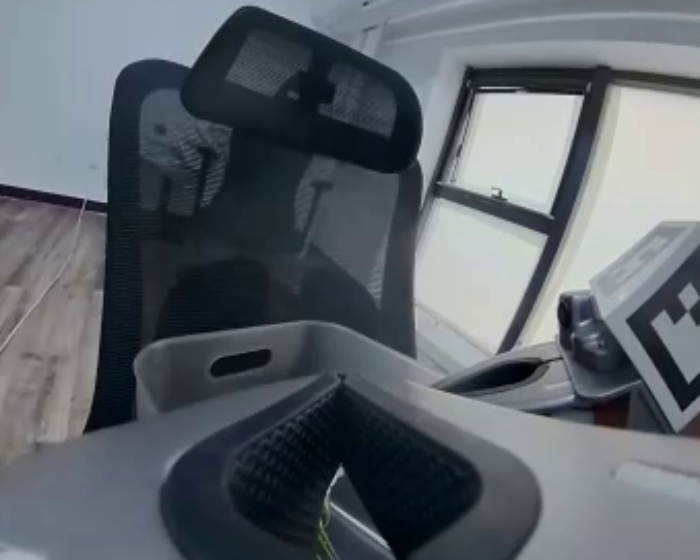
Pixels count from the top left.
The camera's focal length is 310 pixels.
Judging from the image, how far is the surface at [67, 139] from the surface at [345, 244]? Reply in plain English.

It's about 230.5 cm.

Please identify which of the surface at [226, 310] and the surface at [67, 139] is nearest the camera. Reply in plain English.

The surface at [226, 310], I think.

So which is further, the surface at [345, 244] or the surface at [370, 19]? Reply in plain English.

The surface at [370, 19] is deeper.

